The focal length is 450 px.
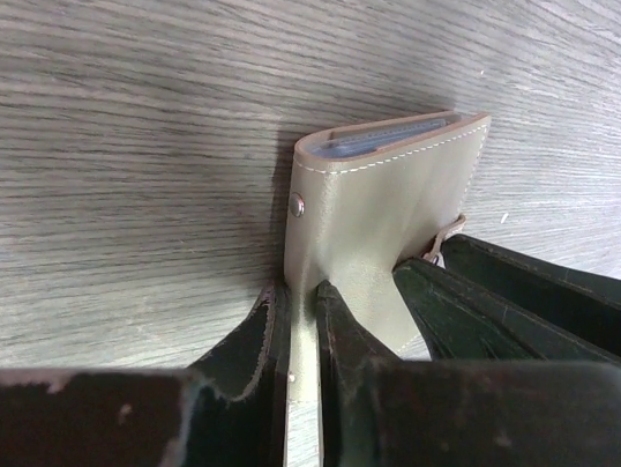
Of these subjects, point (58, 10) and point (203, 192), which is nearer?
point (58, 10)

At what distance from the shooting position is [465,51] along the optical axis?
0.484 feet

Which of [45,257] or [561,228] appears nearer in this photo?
[45,257]

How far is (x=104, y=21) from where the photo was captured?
0.085 m

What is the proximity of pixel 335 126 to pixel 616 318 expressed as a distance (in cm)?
9.8

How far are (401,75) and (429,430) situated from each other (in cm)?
12.4

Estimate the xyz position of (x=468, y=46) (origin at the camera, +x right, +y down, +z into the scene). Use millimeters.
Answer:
(51, -61, 147)

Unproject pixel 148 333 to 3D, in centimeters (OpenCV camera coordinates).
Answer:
(-4.8, 2.9, 13.3)

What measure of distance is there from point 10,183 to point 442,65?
0.406 feet

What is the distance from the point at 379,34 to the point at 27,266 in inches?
4.15

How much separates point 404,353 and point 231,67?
7.52 inches

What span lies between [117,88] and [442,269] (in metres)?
0.109

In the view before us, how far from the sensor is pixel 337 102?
5.04 inches

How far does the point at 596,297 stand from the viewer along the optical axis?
13.1cm

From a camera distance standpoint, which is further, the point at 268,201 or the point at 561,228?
the point at 561,228

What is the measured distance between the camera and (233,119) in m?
0.112

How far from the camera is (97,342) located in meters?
0.124

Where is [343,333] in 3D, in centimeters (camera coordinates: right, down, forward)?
(0.7, 2.1, 9.6)

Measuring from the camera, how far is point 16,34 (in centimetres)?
7.8

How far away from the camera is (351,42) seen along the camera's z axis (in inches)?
4.71

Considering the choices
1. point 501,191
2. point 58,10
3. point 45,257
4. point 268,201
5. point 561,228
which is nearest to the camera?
point 58,10

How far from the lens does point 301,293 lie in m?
0.139

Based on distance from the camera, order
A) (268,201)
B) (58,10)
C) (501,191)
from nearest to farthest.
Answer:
(58,10), (268,201), (501,191)
